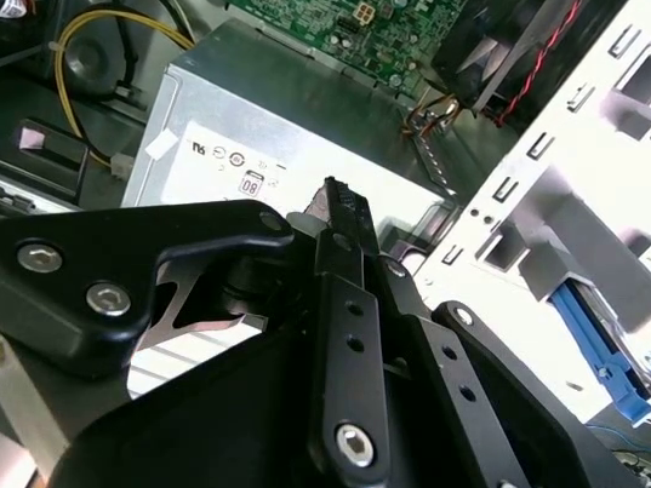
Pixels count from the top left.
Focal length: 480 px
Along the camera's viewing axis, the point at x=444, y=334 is 9.8 cm out.
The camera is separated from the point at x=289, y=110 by 21.3 cm.
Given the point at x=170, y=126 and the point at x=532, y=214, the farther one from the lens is the point at x=532, y=214.
